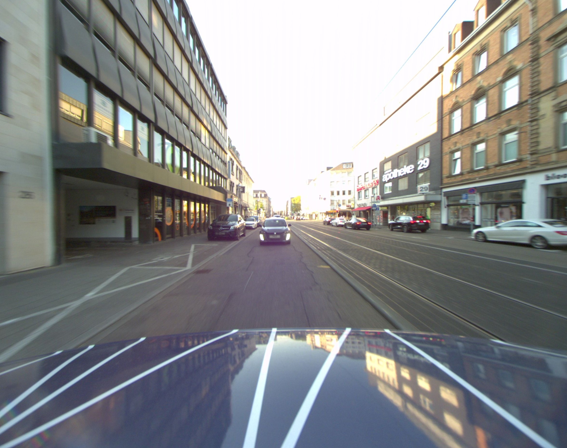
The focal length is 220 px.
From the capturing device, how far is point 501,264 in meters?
7.41

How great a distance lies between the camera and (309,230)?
23.4 meters

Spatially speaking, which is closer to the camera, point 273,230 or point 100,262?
point 100,262

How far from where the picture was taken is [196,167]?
59.0 ft

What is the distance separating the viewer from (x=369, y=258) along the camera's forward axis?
8.19 m

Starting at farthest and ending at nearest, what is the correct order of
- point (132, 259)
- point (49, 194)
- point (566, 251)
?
point (566, 251) → point (132, 259) → point (49, 194)

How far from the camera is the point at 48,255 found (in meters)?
6.23

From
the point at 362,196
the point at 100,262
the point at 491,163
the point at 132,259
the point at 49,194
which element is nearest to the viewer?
the point at 49,194

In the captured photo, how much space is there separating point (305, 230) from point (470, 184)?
1481 centimetres

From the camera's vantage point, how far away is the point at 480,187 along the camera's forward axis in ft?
60.0

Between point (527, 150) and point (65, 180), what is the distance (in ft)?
82.6

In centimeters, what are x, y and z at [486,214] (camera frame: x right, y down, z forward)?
(1636, -83, 1847)

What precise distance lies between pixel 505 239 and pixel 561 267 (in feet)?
18.3

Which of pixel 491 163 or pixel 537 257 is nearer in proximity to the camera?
pixel 537 257

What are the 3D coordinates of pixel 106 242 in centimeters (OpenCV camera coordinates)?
(-950, 99, 1132)

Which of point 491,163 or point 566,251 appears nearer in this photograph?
point 566,251

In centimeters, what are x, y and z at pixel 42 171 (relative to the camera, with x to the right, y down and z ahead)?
(-702, -152, 602)

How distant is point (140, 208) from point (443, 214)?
2578 centimetres

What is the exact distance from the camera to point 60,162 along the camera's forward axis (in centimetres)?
611

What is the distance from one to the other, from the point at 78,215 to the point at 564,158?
27.0m

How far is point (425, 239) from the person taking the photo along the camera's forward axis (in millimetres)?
16521

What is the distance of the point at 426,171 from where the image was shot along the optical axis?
24.6 m

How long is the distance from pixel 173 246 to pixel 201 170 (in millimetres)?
9728
